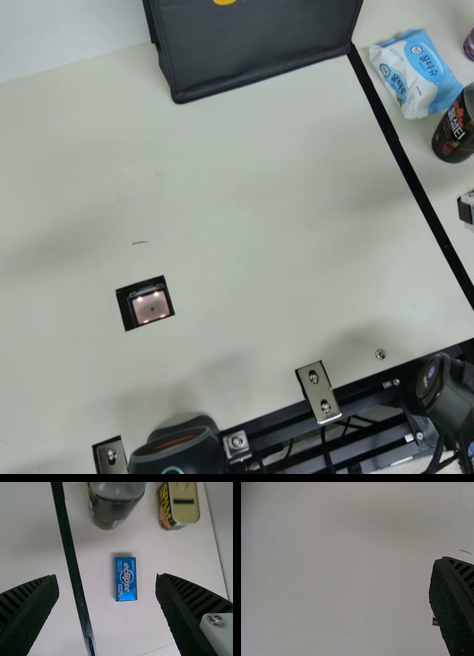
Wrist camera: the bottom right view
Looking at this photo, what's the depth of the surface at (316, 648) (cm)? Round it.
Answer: 35
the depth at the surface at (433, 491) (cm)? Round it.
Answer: 42
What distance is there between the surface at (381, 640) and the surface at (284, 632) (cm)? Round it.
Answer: 13
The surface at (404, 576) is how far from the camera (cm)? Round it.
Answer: 39
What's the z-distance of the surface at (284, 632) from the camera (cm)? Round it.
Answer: 34
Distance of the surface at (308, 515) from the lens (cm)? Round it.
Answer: 37
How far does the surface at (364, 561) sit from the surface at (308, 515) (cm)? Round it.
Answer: 10
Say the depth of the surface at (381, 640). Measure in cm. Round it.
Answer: 37
